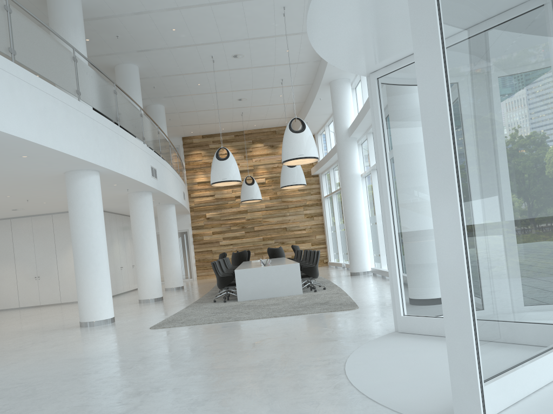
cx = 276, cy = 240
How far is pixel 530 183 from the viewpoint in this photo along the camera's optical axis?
2432 mm

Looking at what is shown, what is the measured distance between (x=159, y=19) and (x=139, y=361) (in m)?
8.57

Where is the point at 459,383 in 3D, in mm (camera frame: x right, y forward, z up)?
(1046, 2740, -819)

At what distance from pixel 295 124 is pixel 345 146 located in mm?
7177

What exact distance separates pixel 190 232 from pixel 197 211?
1.03 m

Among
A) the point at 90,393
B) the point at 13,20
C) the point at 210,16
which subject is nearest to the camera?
the point at 90,393

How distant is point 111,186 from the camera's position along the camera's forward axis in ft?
39.2

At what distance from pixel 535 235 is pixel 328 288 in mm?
9356

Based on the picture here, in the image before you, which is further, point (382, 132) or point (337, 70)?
point (337, 70)

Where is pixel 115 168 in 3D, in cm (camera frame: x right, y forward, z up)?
(-338, 1007, 150)

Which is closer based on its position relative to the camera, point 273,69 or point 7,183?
point 7,183

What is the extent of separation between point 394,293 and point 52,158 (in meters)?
6.19

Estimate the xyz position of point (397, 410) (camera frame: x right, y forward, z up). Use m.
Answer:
(0.81, 3.21, -1.14)

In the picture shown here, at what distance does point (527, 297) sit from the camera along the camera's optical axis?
2.47m

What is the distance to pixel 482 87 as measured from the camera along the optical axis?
255 centimetres

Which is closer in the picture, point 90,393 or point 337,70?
point 90,393

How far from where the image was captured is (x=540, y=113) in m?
2.39

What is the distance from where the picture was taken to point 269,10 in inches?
442

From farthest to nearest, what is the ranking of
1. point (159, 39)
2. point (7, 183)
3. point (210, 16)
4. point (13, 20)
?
point (159, 39)
point (210, 16)
point (7, 183)
point (13, 20)

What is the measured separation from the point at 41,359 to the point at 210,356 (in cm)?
259

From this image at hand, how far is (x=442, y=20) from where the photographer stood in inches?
106

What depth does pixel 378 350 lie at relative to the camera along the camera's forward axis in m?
4.95

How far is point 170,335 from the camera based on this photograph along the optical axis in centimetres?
732
